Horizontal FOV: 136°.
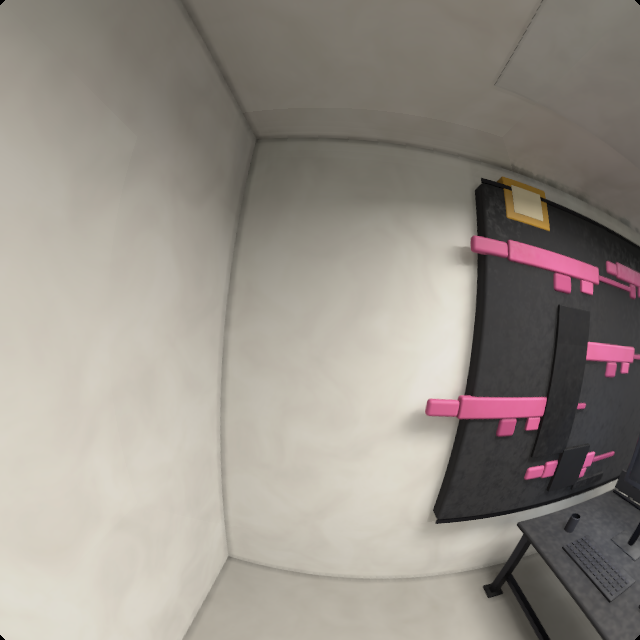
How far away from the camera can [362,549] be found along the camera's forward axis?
1344 mm

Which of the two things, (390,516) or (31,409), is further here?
(390,516)

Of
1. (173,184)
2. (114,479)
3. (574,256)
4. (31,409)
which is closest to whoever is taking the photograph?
(31,409)

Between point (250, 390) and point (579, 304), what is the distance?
206.1 centimetres

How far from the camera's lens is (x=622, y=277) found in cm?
104.9

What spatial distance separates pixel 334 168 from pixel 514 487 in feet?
7.336

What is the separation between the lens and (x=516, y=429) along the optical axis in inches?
45.96

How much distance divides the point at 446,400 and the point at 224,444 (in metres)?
1.263

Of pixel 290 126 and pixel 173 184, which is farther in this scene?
pixel 290 126

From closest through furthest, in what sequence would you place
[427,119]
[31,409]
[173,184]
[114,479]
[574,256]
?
[31,409] < [114,479] < [173,184] < [427,119] < [574,256]

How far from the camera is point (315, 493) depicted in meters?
1.372

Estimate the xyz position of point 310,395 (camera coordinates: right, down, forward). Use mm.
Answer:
(-50, 394, 1375)

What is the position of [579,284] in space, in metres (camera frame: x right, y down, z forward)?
(1.618, -0.221, 1.122)

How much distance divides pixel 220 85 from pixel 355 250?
42.80 inches

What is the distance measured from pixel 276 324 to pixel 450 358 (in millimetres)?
937

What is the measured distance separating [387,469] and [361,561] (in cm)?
85.0

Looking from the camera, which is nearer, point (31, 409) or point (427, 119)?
point (31, 409)

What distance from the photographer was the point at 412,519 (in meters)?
1.316

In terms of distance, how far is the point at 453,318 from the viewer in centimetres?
130.6

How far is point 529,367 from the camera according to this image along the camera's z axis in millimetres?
1164

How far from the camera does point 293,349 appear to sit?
1.383 meters

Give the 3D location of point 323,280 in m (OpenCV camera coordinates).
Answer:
(0.018, -0.201, 1.369)

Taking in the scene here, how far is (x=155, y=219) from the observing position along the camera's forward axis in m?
0.740
